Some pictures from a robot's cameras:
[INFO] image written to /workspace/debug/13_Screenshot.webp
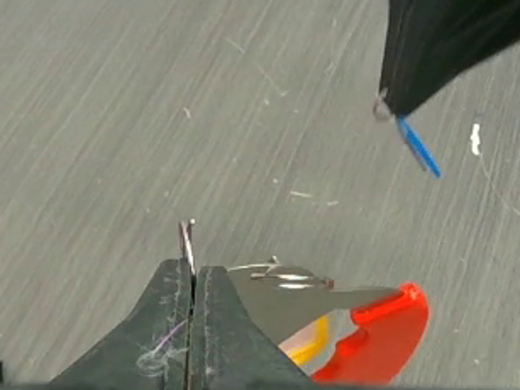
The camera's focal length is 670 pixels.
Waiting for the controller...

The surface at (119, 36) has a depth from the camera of 665 mm.
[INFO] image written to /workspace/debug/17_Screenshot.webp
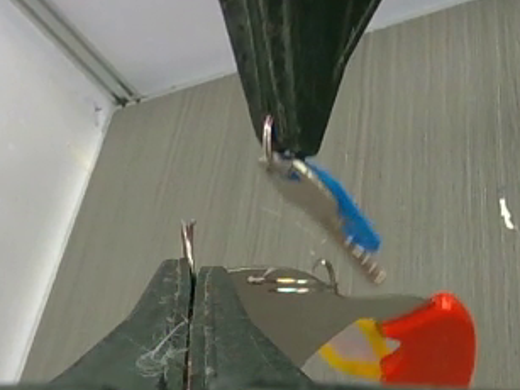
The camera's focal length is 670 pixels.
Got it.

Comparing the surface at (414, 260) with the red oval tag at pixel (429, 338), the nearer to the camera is the red oval tag at pixel (429, 338).
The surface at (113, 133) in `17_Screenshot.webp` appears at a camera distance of 957 mm.
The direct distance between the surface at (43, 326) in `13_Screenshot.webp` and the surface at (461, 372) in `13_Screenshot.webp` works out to 302 mm.
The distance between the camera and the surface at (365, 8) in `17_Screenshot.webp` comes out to 177 mm.
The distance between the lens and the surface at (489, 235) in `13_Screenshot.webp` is 506 mm.
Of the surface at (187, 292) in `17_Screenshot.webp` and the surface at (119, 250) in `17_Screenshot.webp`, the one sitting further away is the surface at (119, 250) in `17_Screenshot.webp`.
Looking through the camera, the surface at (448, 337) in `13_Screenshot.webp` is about 466 mm away.
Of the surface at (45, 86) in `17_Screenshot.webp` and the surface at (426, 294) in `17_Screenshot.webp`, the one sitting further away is the surface at (45, 86) in `17_Screenshot.webp`.
